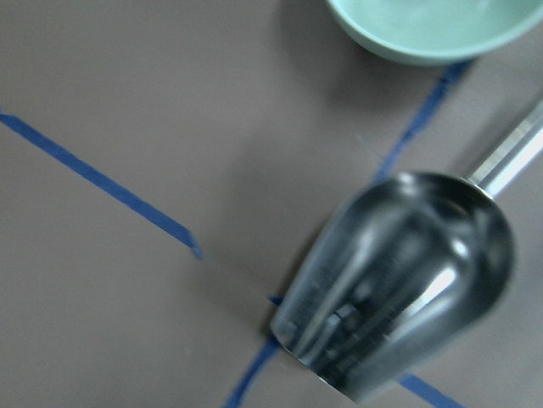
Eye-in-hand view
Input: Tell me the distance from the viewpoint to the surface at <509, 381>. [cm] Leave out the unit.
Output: 24.5
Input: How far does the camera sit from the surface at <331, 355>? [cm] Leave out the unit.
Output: 23.9
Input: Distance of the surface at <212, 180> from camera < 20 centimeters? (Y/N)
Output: N
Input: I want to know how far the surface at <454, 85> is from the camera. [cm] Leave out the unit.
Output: 25.6
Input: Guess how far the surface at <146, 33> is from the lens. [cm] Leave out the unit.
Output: 28.6
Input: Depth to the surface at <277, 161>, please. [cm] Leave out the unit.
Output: 26.9
